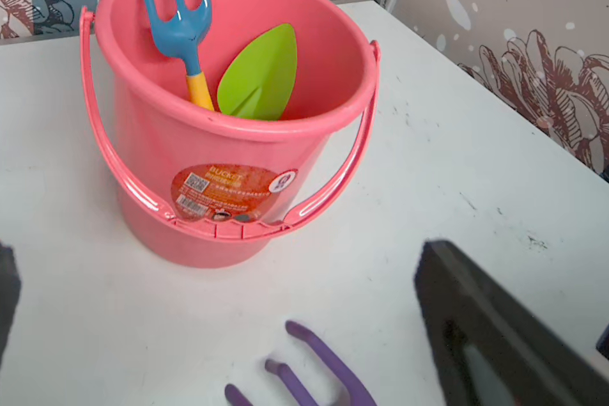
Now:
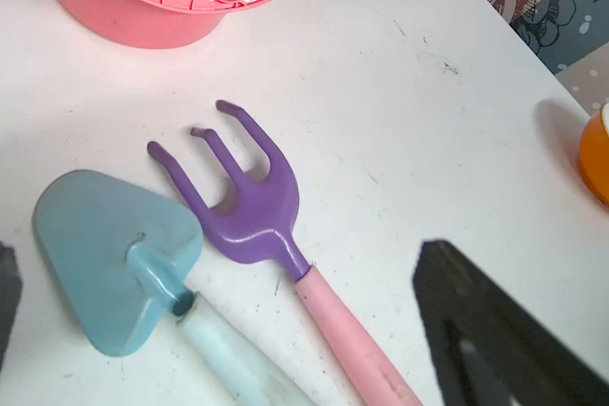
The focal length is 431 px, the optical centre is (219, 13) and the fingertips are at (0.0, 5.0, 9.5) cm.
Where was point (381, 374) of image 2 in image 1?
out of view
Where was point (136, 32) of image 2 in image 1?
[198, 256]
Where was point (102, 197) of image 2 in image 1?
out of view
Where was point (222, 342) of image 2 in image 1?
out of view
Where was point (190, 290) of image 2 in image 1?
out of view
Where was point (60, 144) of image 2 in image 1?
[138, 387]
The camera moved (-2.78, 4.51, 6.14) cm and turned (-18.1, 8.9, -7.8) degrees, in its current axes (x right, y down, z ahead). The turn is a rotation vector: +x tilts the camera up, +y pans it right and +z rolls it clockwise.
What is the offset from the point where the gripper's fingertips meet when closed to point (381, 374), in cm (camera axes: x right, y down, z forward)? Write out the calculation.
Match in image 1: out of view, so can't triangulate
Estimated depth ~ 23.6 cm
Right of the camera ~ 8.9 cm
Down from the camera ~ 18.5 cm
From the fingertips = (right, down, depth) - fingertips = (8.9, 18.5, 23.6) - (0.0, 5.0, 9.5) = (8.9, 13.5, 14.1) cm
Between the fingers? no
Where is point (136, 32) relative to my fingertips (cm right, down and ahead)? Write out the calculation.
Match in image 1: (198, 256)
Lens distortion: small, but non-square pixels can throw off triangulation
Estimated depth ~ 30.8 cm
Right of the camera ~ -5.9 cm
Down from the camera ~ 1.2 cm
From the fingertips = (right, down, depth) - fingertips = (-5.9, 1.2, 30.8) - (0.0, 5.0, 9.5) = (-5.9, -3.8, 21.3) cm
Between the fingers? no
